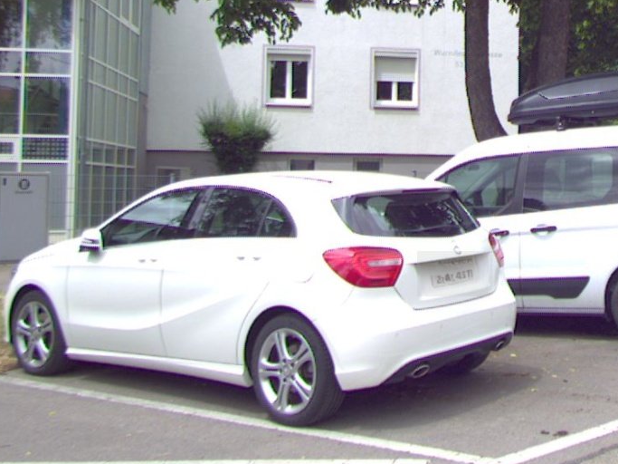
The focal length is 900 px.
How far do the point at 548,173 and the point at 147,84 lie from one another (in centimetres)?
1709

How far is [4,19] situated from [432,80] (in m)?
10.7

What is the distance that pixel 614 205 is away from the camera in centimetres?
724

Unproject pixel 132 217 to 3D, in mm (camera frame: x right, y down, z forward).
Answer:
(-1229, -113, 6799)

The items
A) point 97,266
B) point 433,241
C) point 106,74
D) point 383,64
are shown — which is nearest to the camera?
point 433,241

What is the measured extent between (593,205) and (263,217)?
120 inches

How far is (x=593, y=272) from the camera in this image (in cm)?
732

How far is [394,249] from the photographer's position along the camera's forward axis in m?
5.19

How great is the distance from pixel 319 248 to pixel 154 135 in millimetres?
18739

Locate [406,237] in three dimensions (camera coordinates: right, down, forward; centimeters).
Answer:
(59, 4, 531)

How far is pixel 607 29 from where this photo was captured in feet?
82.4

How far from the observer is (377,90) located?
23342 millimetres

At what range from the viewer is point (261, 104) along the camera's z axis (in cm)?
2327

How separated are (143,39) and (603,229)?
1735 centimetres

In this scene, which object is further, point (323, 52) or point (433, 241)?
point (323, 52)

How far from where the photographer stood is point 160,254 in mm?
6208

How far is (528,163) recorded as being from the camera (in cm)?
767

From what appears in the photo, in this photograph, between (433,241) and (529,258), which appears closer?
(433,241)

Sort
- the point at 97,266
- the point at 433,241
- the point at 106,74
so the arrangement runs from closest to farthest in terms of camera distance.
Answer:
the point at 433,241
the point at 97,266
the point at 106,74

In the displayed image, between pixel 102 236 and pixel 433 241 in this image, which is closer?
pixel 433 241

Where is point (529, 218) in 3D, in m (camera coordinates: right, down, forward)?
(1.92, -0.09, 7.64)

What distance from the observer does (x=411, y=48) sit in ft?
75.7

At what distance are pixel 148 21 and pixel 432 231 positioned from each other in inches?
752
